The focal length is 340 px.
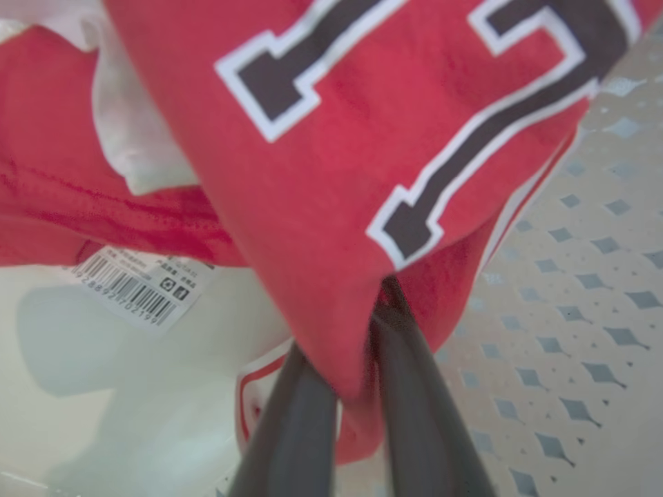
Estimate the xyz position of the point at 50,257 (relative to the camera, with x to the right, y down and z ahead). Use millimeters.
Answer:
(-107, 3, 137)

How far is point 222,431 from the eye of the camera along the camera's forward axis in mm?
171

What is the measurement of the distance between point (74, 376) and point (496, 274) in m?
0.177

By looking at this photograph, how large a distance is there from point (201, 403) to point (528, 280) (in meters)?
0.153

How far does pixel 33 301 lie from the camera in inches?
5.60

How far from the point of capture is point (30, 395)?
15.0 centimetres

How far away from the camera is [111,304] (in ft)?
0.489

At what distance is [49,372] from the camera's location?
5.91 inches

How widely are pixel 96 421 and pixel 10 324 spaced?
0.177ft

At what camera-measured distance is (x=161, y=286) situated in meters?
0.152

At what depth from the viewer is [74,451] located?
156 millimetres

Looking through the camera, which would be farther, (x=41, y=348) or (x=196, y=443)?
(x=196, y=443)

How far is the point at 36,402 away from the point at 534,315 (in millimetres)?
200

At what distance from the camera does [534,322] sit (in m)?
0.098

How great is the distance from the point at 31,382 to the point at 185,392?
61 millimetres

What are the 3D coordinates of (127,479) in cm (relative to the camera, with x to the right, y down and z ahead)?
(-9.3, 10.6, 16.2)

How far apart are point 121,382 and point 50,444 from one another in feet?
0.129

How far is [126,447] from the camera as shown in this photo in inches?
6.35

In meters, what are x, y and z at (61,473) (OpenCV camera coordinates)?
(-0.117, 0.098, 0.154)
